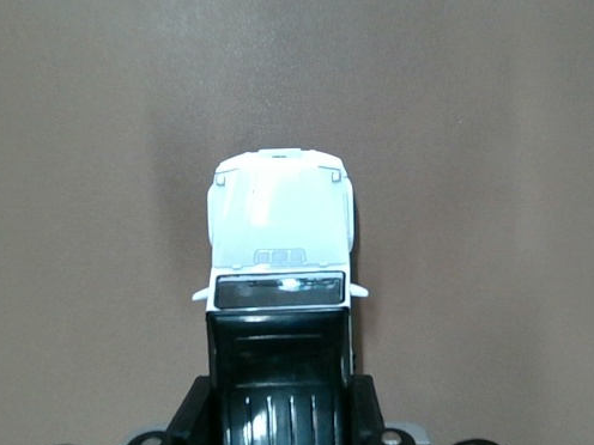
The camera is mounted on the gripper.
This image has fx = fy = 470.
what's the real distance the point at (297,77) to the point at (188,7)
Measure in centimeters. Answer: 5.0 cm
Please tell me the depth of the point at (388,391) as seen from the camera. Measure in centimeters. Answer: 18.7 cm
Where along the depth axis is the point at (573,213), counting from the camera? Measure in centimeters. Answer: 18.2 cm
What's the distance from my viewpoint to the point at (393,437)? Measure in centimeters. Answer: 11.4 cm
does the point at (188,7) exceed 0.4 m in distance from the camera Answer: No
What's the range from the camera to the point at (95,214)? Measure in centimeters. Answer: 18.7 cm
